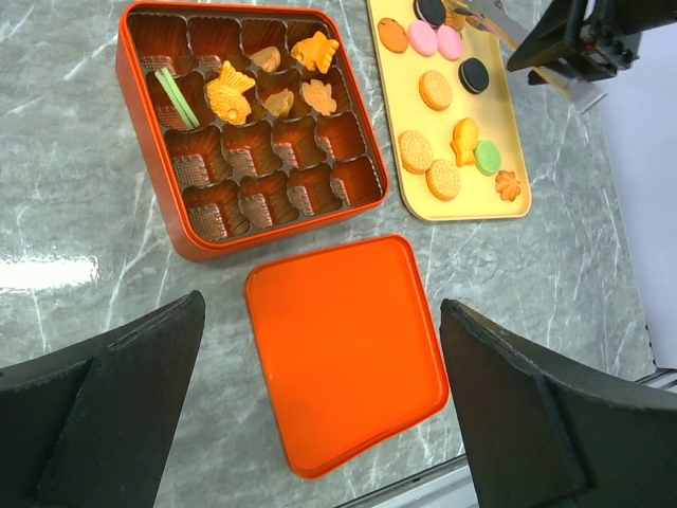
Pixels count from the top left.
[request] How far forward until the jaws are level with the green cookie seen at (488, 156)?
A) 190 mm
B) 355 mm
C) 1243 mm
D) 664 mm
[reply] B
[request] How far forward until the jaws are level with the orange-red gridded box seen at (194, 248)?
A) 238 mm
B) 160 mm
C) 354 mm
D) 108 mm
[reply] D
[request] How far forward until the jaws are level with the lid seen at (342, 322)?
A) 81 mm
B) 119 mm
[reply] B
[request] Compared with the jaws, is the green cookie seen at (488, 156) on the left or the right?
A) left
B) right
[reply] B
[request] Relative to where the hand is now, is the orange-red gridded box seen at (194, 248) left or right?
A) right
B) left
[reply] B
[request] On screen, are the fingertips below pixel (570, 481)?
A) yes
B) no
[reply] B
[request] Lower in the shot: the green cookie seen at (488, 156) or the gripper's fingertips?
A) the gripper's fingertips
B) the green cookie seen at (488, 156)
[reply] A
